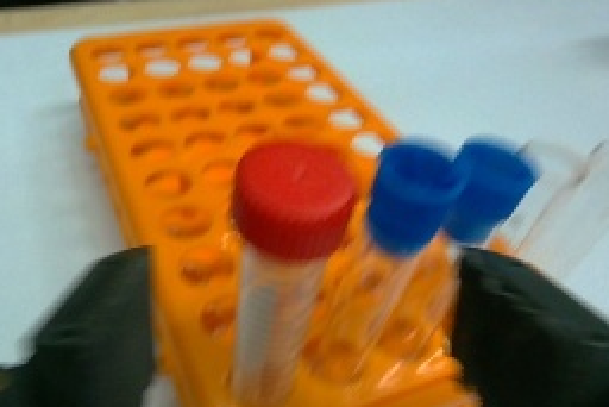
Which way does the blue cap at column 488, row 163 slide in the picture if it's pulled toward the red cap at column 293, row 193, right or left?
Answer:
Left
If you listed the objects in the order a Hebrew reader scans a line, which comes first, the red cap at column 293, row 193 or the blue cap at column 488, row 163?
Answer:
The blue cap
